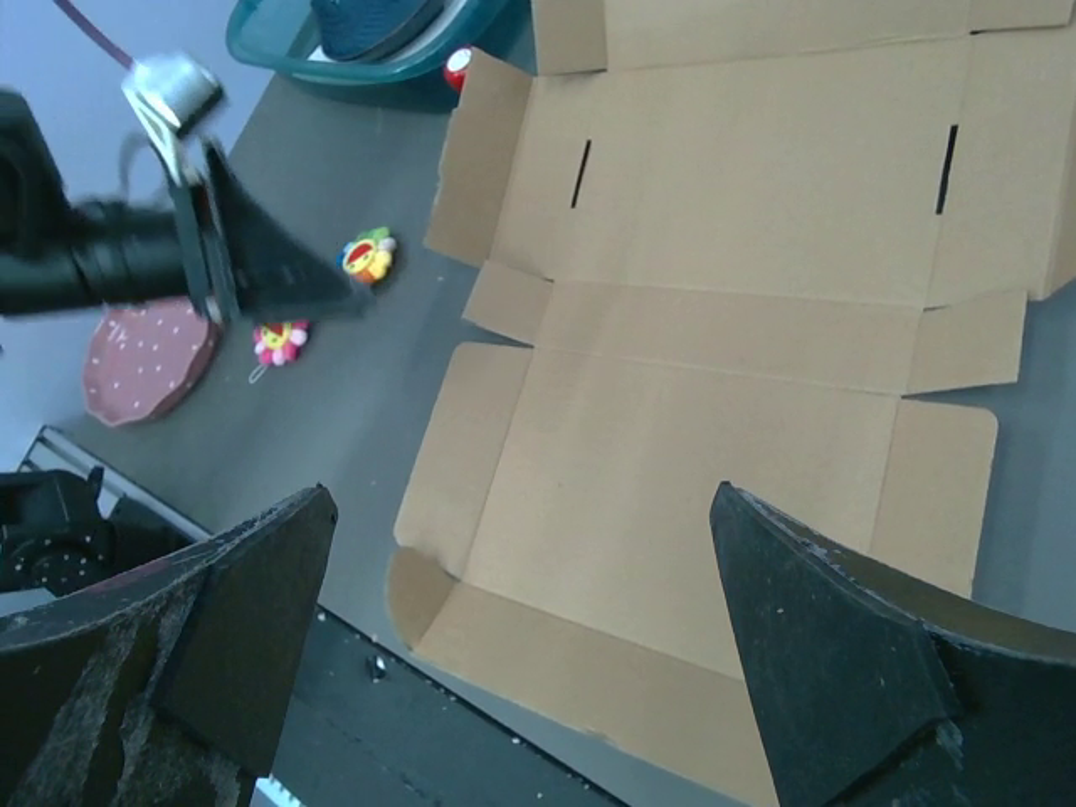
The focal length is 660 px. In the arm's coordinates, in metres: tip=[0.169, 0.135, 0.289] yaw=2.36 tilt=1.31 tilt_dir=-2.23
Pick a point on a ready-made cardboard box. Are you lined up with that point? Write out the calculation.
Ready-made cardboard box: at (764, 227)
Spot straight below the gripper: (728, 620)
Gap right in the image ≈ 0.055 m
Gap up in the image ≈ 0.260 m
Image right, in the arm's axes = (cos(yaw), sin(yaw)) = (cos(2.36), sin(2.36)) = (-0.710, 0.704)
Image up, in the arm's axes = (-sin(yaw), cos(yaw)) = (-0.704, -0.710)
Move = gap right × image right + gap up × image up = 0.055 × (-0.710, 0.704) + 0.260 × (-0.704, -0.710) = (-0.222, -0.146) m
Target = tip + move = (0.169, 0.135) + (-0.222, -0.146) = (-0.053, -0.011) m
Length of the move = √((-0.222)² + (-0.146)²) = 0.266 m
Lined up (within 0.02 m)? 0.266 ≥ 0.02, so no
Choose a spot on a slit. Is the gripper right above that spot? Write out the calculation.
Slit: at (947, 167)
Spot straight below the gripper: (728, 620)
Gap right in the image ≈ 0.170 m
Gap up in the image ≈ 0.270 m
Image right, in the arm's axes = (cos(yaw), sin(yaw)) = (cos(2.36), sin(2.36)) = (-0.710, 0.704)
Image up, in the arm's axes = (-sin(yaw), cos(yaw)) = (-0.704, -0.710)
Move = gap right × image right + gap up × image up = 0.170 × (-0.710, 0.704) + 0.270 × (-0.704, -0.710) = (-0.311, -0.072) m
Target = tip + move = (0.169, 0.135) + (-0.311, -0.072) = (-0.142, 0.063) m
Length of the move = √((-0.311)² + (-0.072)²) = 0.319 m
Lined up (within 0.02 m)? 0.319 ≥ 0.02, so no
